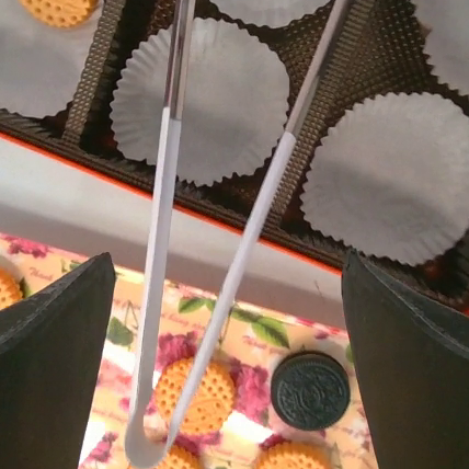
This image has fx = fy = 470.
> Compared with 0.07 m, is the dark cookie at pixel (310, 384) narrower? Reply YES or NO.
YES.
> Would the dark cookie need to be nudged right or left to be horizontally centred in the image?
Left.
